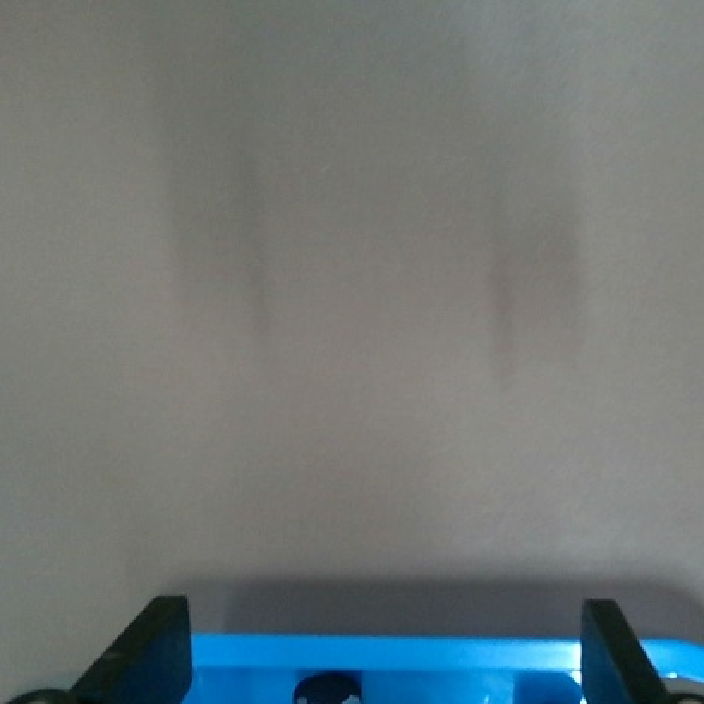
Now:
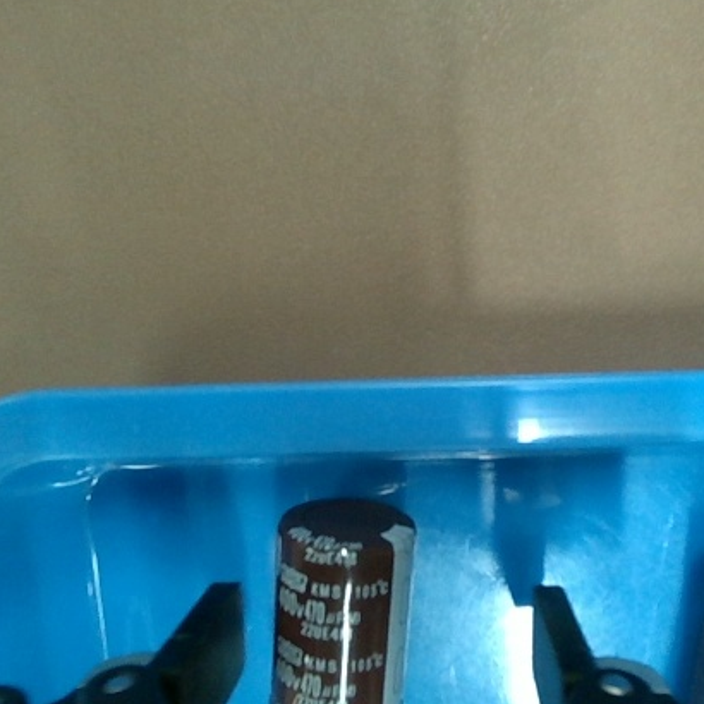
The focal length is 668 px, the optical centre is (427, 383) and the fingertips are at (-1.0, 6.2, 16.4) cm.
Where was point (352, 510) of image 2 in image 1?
[331, 684]
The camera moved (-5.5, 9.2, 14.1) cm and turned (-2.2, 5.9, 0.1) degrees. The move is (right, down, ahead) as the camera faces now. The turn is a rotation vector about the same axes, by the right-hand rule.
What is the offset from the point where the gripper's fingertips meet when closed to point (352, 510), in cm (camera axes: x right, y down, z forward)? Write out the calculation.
Same point in image 1: (331, 684)
Lens distortion: small
Corrected for the turn = (331, 684) rotated by (2.2, -5.9, -0.1) degrees = (262, 660)
Disparity in y = 660 - 510 = 150 px
Pixels from centre = 660 - 383 = 277 px
Depth = (focal length * move down - pixels from centre * move ahead) / disparity = (668 * 9.2 - 277 * 14.1) / 150 = (6145.6 - 3905.7) / 150 = 2239.9 / 150 = 14.9 cm
Right of the camera = (x - centre x) * depth / focal length = (352 - 427) * 14.9 / 668 = -1.7 cm
Down from the camera = (y - centre y) * depth / focal length = (510 - 383) * 14.9 / 668 = 2.8 cm
From the fingertips = (right, down, depth) - fingertips = (-1.7, 2.8, 14.9) - (-1.0, 6.2, 16.4) = (-0.7, -3.4, -1.5) cm
If I closed now, would that point be between the fingertips? no
